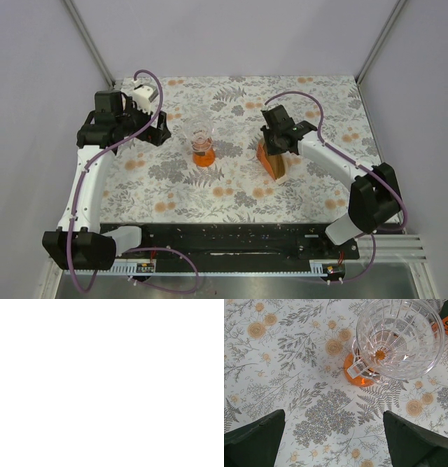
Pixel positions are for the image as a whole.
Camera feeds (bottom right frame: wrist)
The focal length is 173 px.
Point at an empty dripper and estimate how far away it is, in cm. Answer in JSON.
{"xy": [394, 338], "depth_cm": 25.2}
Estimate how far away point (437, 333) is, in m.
0.205
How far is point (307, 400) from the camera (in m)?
0.391
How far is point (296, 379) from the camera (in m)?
0.392
